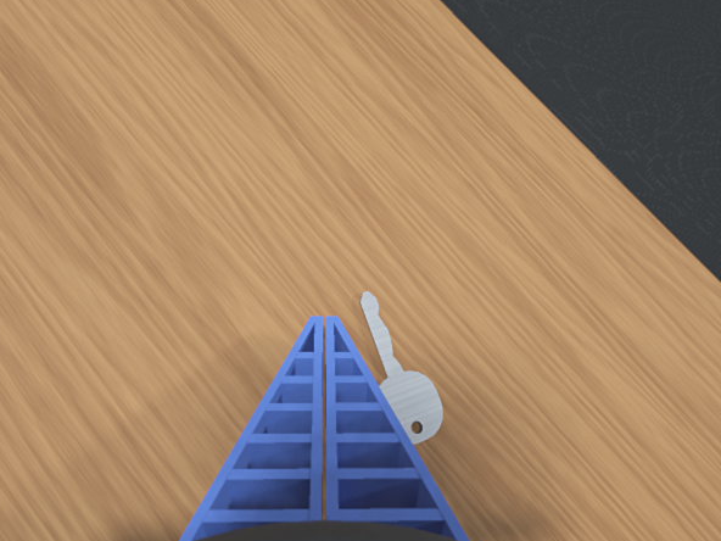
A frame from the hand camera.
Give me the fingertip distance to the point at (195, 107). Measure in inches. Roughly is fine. 4 inches
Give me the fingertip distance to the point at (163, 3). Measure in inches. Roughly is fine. 6 inches
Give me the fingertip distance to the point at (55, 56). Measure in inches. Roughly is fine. 6 inches
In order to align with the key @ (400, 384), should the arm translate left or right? Right
